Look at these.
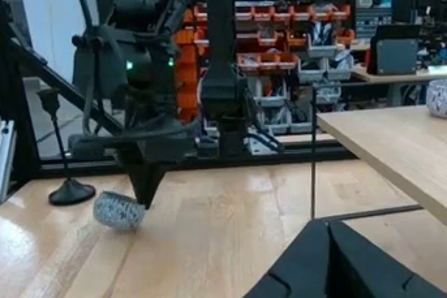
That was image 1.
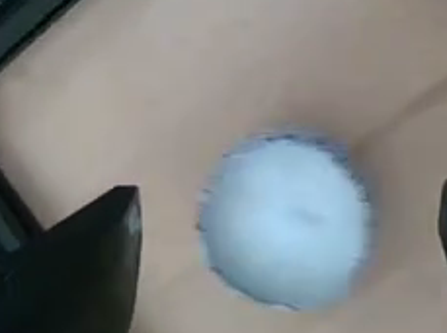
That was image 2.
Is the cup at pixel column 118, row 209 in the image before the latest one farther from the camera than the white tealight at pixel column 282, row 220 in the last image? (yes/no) yes
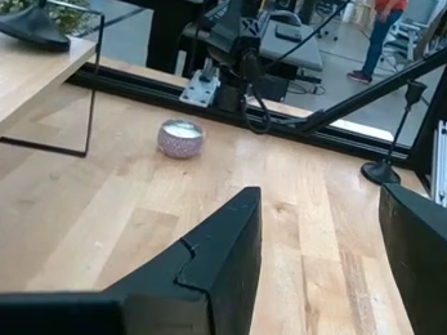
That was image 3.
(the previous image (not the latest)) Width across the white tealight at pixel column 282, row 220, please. about 2 inches
